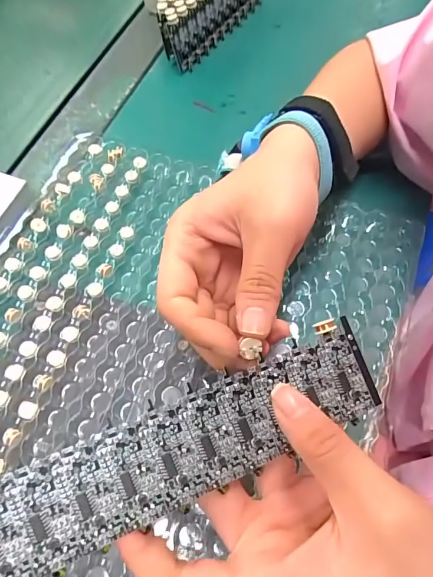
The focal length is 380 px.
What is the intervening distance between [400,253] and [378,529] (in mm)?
229

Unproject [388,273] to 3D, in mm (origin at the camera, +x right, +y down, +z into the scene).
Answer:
(134, -8, 287)

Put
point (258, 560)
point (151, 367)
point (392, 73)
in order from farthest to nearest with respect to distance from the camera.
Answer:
point (392, 73) → point (151, 367) → point (258, 560)

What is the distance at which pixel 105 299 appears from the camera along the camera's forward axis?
0.892 feet

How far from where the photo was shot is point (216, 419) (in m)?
0.142

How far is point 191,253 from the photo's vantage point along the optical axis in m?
0.176

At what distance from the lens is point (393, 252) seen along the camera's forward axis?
0.295 meters

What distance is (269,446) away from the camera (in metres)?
0.143

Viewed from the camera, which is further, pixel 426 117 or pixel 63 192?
pixel 63 192

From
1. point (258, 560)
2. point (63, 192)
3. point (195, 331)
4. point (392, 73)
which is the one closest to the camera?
point (258, 560)

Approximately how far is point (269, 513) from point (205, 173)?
0.268 metres

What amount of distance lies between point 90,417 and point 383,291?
226 millimetres

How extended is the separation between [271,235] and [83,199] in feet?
0.682

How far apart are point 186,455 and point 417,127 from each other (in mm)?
286

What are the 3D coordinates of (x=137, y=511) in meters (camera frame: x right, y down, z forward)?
(-0.028, 0.082, 0.130)

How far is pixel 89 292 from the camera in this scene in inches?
11.00

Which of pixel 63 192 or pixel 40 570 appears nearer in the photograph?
pixel 40 570

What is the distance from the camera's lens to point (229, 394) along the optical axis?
146 mm

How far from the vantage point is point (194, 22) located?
0.411 metres

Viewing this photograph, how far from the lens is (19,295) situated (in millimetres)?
278

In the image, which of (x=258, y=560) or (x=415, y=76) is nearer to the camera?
(x=258, y=560)

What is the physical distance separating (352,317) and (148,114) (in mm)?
273

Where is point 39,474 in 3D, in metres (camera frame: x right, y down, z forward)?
(-0.061, 0.066, 0.129)
